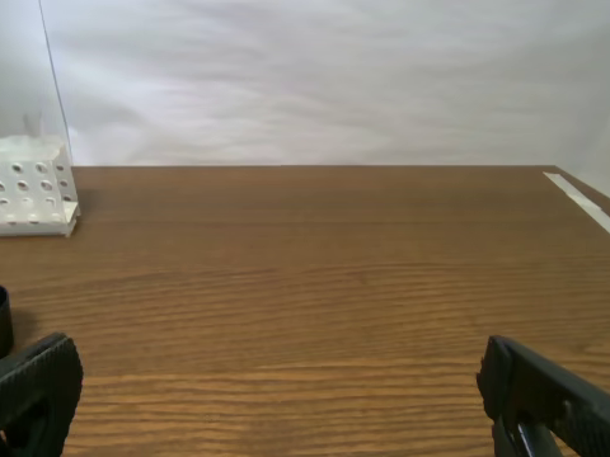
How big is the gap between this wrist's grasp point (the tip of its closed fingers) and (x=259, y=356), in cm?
23.3

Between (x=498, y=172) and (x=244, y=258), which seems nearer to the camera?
(x=244, y=258)

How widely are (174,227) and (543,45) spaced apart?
57.2cm

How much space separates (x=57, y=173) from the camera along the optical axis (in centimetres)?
40.9

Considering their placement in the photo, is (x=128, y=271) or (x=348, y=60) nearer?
(x=128, y=271)

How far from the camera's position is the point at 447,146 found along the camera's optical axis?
0.68 metres

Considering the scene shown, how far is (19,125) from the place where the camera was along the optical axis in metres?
0.54

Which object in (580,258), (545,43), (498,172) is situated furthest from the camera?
(498,172)

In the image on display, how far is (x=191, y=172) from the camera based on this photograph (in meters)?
0.59

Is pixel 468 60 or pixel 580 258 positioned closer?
pixel 580 258

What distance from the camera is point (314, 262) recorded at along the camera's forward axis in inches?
17.03

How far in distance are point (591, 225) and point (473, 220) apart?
0.16 metres

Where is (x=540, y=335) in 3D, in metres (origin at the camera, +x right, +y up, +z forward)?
(0.203, -0.093, 0.370)

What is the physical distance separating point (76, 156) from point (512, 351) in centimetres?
62.3

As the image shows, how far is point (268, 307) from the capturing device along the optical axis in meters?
0.37

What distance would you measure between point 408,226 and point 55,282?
1.273ft

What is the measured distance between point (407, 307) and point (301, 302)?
0.10 metres

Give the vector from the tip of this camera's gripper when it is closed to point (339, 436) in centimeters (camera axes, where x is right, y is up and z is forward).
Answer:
(2.8, -10.4, 17.2)

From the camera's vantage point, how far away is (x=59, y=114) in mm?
541

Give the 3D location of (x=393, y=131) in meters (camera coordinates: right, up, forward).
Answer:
(0.133, 0.148, 0.643)

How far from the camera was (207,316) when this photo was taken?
0.35 metres

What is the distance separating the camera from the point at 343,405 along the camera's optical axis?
0.29 metres

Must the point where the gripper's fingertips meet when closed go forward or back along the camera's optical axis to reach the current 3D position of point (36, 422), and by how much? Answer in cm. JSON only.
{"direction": "back", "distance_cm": 1.8}

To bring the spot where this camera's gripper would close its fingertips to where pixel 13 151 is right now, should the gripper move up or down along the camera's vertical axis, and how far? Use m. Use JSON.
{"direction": "up", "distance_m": 0.107}

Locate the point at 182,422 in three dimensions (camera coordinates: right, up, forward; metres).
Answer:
(-0.081, -0.127, 0.267)

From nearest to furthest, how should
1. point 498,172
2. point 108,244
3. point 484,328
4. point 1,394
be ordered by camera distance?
point 1,394 → point 484,328 → point 108,244 → point 498,172

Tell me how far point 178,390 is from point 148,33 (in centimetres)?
44.0
